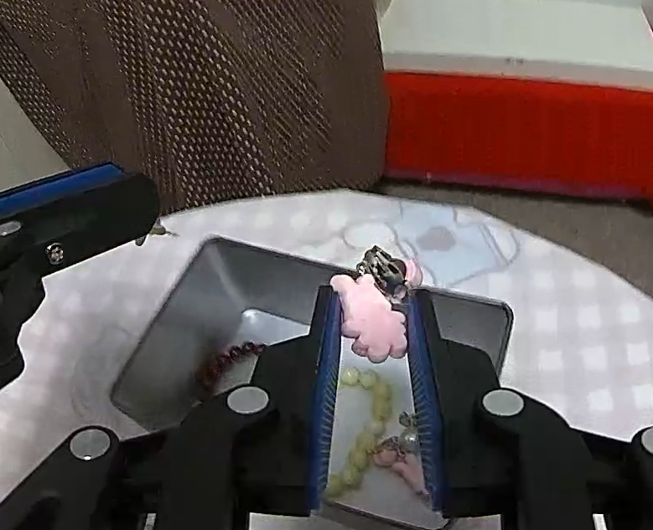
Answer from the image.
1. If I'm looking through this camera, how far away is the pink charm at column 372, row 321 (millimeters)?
approx. 129 mm
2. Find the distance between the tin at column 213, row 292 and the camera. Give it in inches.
approx. 9.9 in
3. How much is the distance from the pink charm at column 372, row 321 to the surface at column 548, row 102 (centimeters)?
approx. 94.1 cm
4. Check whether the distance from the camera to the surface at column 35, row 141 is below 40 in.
yes
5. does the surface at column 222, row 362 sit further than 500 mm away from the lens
no
